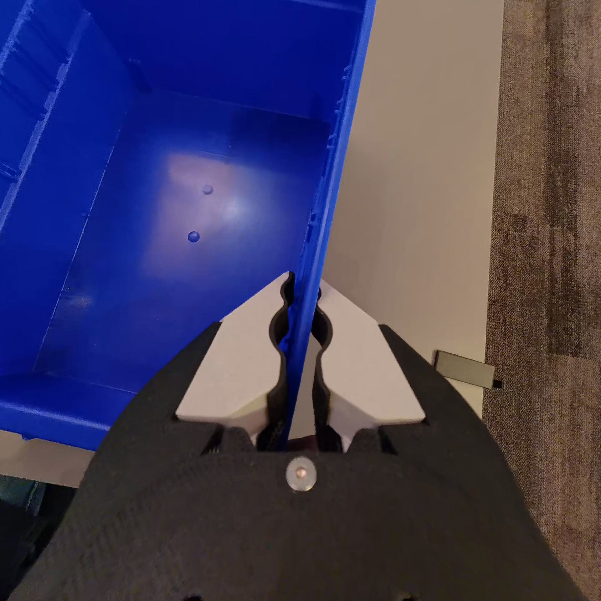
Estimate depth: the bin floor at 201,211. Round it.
21 cm
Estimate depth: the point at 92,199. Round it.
21 cm
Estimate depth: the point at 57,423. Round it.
14 cm
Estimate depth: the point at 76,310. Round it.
20 cm
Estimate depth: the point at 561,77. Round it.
105 cm
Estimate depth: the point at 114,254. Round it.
21 cm
